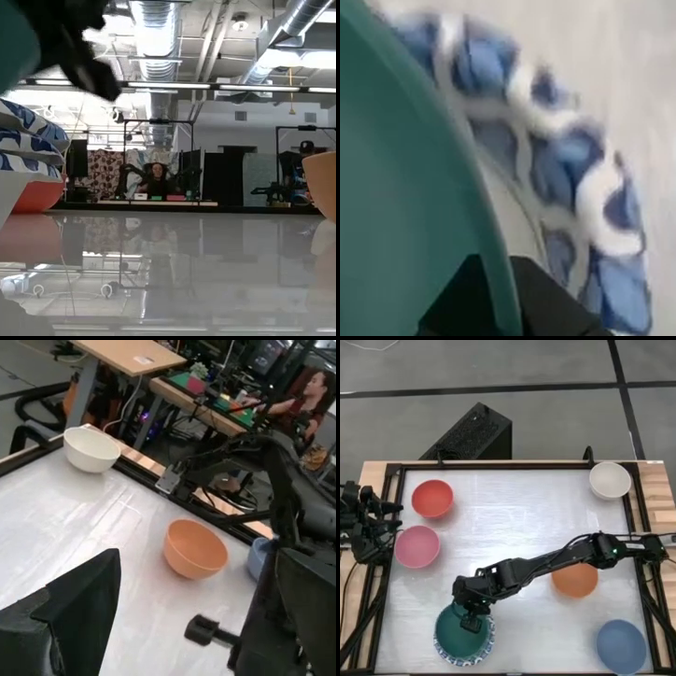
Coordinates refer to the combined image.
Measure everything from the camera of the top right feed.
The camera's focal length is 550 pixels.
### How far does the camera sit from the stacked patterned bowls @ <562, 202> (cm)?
~16.0 centimeters.

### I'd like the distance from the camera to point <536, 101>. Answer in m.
~0.160 meters.

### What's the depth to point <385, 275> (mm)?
~115 millimeters.

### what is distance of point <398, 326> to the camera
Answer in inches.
~4.5 inches.

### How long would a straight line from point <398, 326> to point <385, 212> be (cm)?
~2.5 centimeters.

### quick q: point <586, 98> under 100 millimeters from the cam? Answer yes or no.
No.

